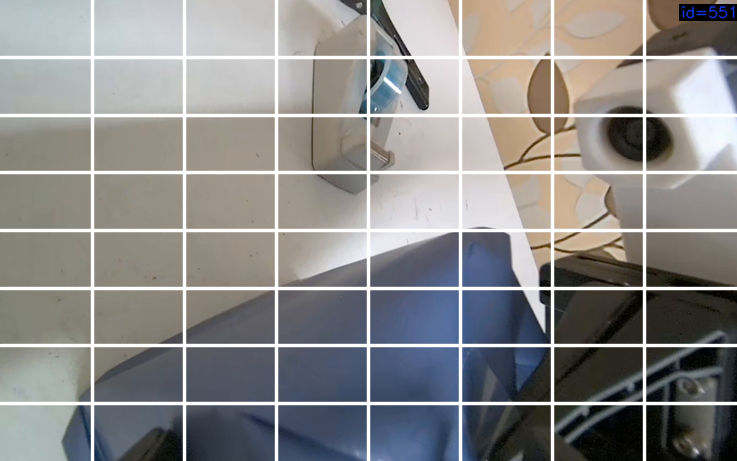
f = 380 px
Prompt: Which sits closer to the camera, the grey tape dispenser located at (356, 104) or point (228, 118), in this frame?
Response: Point (228, 118)

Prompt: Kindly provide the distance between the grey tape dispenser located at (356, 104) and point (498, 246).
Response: 165 millimeters

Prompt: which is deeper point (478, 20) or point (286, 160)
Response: Point (478, 20)

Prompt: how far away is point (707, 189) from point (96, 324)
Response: 231 millimeters

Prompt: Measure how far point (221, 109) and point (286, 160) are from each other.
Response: 51 millimeters

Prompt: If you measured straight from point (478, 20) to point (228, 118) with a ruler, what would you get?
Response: 538 millimeters

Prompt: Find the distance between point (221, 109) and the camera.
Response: 227 millimeters

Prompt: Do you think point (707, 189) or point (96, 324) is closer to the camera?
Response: Point (707, 189)

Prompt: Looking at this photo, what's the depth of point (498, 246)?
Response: 150 millimeters

